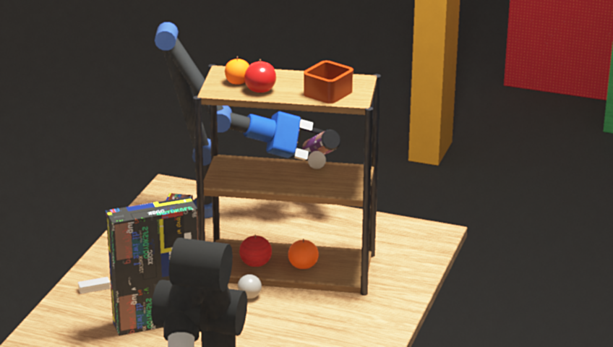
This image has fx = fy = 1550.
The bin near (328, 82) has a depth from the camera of 11 feet.
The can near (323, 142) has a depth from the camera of 13 feet.
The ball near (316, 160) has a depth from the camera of 12 feet.
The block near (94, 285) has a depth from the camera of 12 feet.
